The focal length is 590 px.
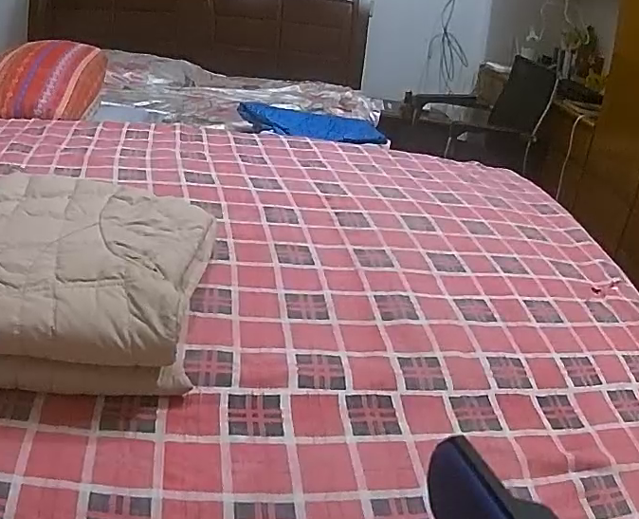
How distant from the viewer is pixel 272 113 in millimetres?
2132

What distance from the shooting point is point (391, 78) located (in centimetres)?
312.9

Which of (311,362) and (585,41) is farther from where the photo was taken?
(585,41)

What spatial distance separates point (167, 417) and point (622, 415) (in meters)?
0.48

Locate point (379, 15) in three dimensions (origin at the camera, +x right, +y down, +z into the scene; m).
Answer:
(0.371, -1.307, 2.974)

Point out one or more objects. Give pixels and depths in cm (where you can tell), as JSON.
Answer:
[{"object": "blue cloth", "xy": [319, 124]}, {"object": "pillow", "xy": [35, 80], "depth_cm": 166.7}]

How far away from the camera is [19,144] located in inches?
37.29

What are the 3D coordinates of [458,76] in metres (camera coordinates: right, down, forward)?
(0.819, -1.026, 3.155)

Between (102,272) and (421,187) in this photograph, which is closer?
(102,272)

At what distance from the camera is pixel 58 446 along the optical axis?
407 millimetres

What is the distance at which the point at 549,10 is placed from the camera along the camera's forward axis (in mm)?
2953

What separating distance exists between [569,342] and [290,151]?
61.1cm

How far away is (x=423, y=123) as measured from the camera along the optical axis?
8.892 ft

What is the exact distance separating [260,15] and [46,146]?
7.222 feet

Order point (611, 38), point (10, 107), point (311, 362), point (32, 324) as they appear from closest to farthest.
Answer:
point (32, 324)
point (311, 362)
point (10, 107)
point (611, 38)

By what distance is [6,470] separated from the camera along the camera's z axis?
0.37 m

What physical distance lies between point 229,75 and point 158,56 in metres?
0.40

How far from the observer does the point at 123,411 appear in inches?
17.89
